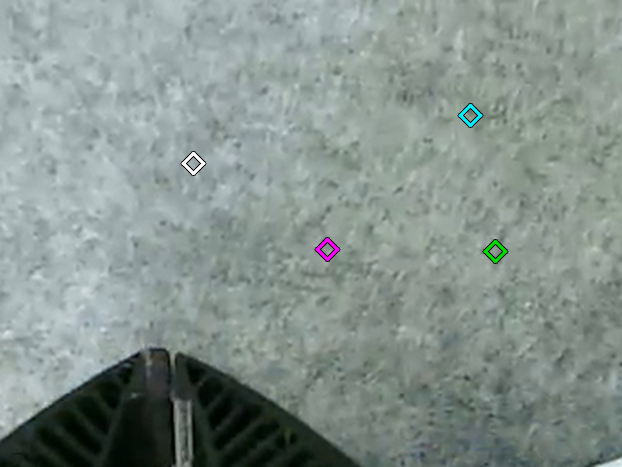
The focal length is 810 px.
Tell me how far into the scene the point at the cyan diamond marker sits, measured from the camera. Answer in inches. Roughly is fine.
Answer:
6 inches.
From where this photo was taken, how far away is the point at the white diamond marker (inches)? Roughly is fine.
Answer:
5 inches.
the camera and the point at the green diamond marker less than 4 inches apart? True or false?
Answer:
False.
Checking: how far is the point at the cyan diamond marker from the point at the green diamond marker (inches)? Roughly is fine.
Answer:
1 inch.
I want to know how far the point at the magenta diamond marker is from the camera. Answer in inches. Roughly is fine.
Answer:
6 inches.
